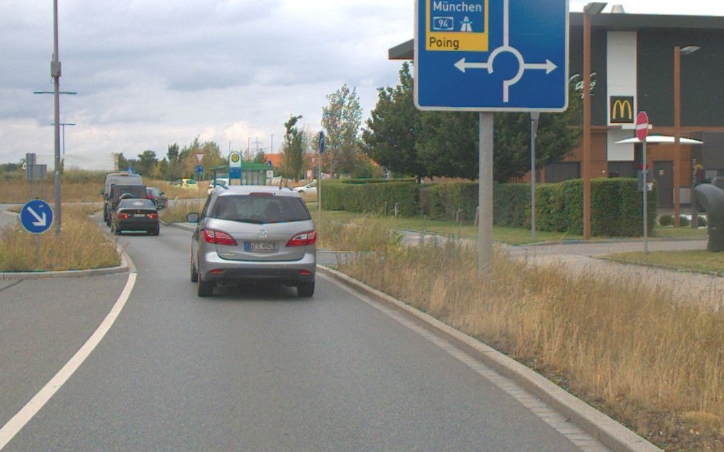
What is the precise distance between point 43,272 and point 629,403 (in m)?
14.5

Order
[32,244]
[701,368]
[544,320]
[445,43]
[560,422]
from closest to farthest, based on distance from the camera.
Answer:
[560,422] → [701,368] → [544,320] → [445,43] → [32,244]

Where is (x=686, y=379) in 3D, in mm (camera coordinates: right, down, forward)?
(2391, 1078, 8291)

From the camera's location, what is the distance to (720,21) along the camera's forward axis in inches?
2216

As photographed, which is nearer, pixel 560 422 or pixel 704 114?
pixel 560 422

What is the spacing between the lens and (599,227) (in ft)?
101

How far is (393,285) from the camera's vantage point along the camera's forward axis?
17295 millimetres

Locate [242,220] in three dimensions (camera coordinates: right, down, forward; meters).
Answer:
(-1.66, -0.07, 15.59)

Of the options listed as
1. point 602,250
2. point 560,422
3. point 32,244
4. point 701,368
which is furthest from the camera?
point 602,250

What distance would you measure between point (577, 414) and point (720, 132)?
172 ft

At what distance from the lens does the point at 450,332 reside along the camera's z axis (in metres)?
12.0

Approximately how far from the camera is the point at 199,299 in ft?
53.8

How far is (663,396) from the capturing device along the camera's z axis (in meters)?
7.01

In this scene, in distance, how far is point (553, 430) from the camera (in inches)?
292

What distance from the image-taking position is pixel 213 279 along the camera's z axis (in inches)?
612

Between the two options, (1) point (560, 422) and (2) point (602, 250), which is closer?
(1) point (560, 422)

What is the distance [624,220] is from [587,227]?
5.48ft

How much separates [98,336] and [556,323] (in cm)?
489

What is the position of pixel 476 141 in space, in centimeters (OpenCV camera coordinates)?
(386, -271, 3773)

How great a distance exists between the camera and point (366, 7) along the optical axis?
17.4 metres

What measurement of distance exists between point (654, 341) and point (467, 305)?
12.0ft

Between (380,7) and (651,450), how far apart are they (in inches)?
481

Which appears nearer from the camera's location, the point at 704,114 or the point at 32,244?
the point at 32,244
